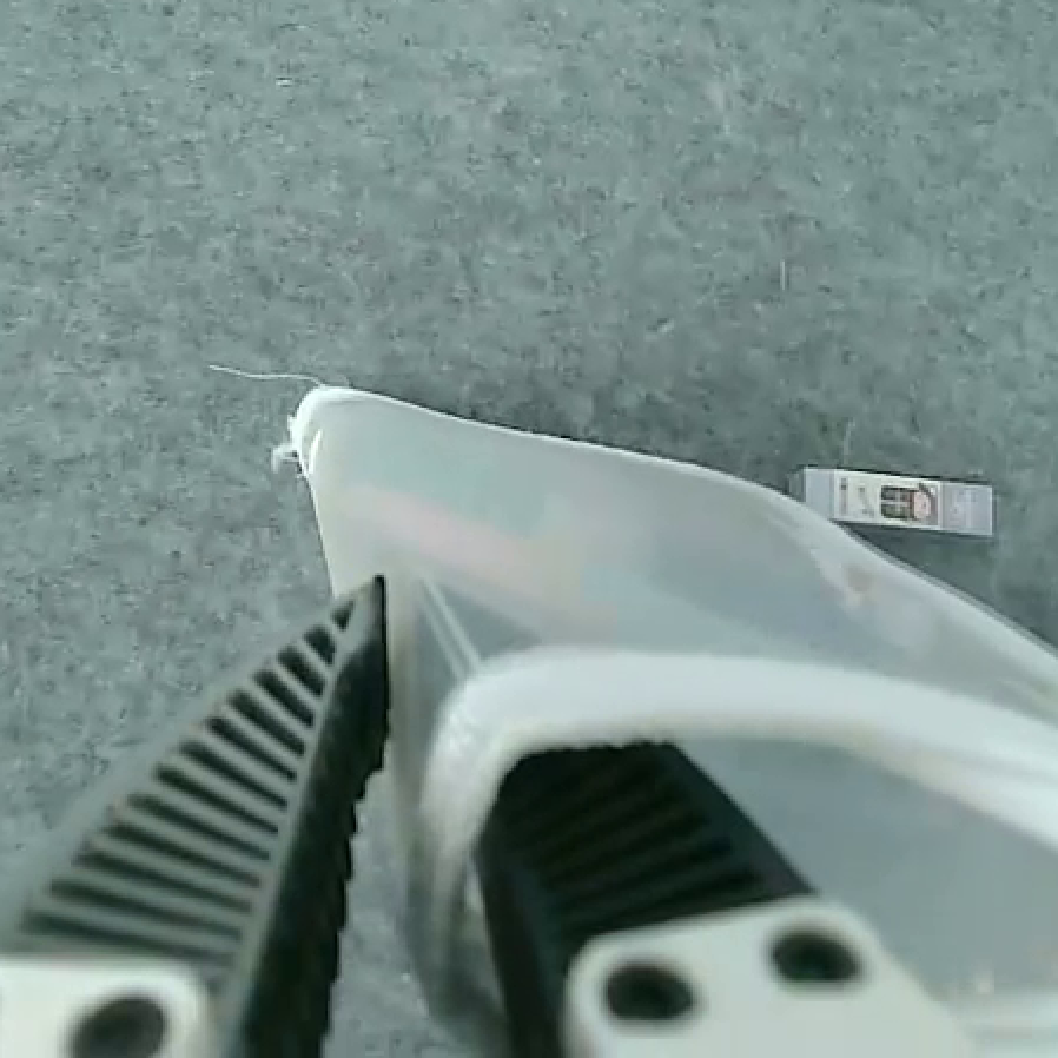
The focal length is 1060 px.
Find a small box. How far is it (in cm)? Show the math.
Position in the image: (842, 493)
Edges: (789, 491), (993, 510)
Size in the image = √((993 - 789)² + (510 - 491)²) = 205 px
Physical size ≈ 7.0 cm
Depth = focal length · physical size / size in the image = 1060 · 7.0 / 205 = 36.2 cm
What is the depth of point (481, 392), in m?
0.363
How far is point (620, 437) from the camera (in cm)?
36.4
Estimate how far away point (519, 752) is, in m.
0.101
